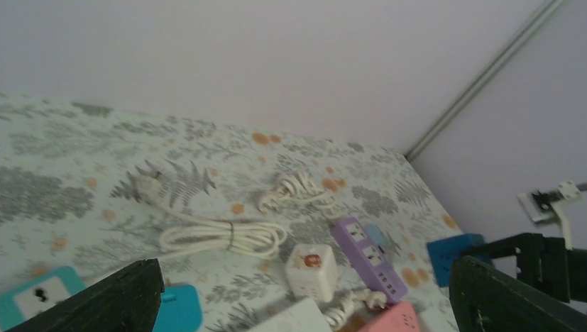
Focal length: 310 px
[request] Depth estimate for the point at [434, 299], please. (Unit: centimetres) Round it.
[reply] around 57 centimetres
[request] Of the point at [524, 135] and the point at [193, 59], which is a longer way from the camera?
[reply] the point at [524, 135]
[request] depth from camera for the point at [221, 171]
(Unit: centimetres) Round it.
[reply] around 55 centimetres
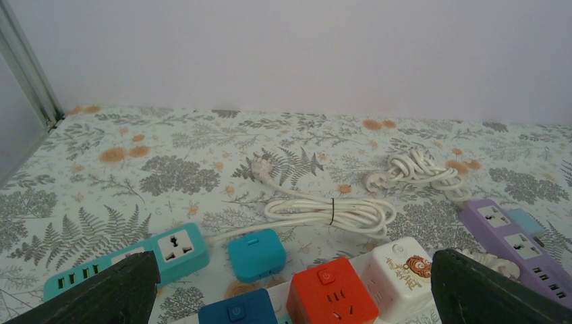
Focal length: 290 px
[request] Depth estimate for the point at [516, 18], please. (Unit: centimetres) Round it.
[reply] around 52 centimetres
[request] Of the point at [502, 150] and the point at [425, 289], which is a longer way from the camera?
[reply] the point at [502, 150]
[request] depth from camera for the point at [431, 185]
(Unit: centimetres) Round it.
[reply] around 50 centimetres
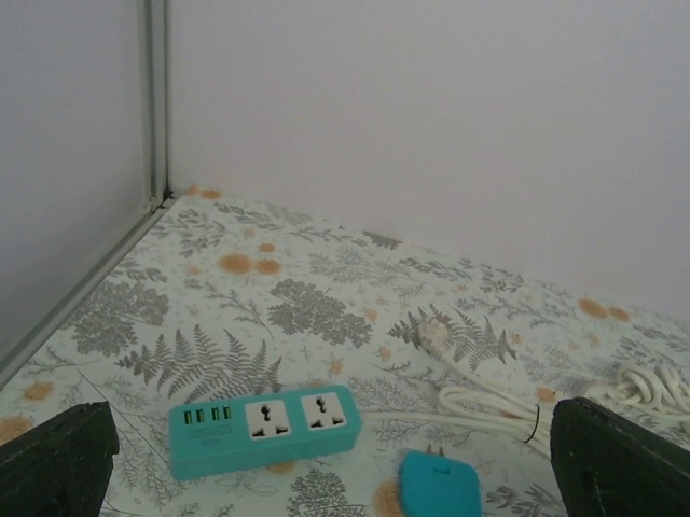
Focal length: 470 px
[request] Depth estimate for the point at [357, 401], please. (Unit: centimetres) Round it.
[reply] around 46 centimetres
[request] Of the point at [226, 417] and the point at [671, 480], which is a longer way from the camera?
[reply] the point at [226, 417]
[request] depth from camera for the point at [281, 466]
(Unit: centimetres) Round it.
[reply] around 39 centimetres
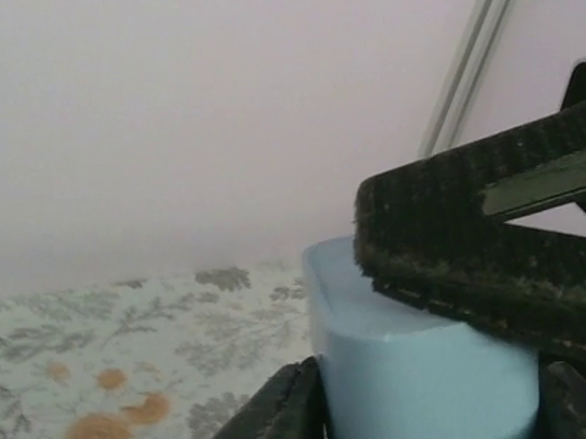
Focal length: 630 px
[request] Depth estimate for the point at [221, 120], please. (Unit: centimetres) Round it.
[reply] around 57 centimetres
[request] Of the point at [269, 203] and the point at [340, 269], which is a longer way from the camera?
[reply] the point at [269, 203]
[request] depth from camera for the point at [20, 356]
(Unit: centimetres) Round it.
[reply] around 51 centimetres
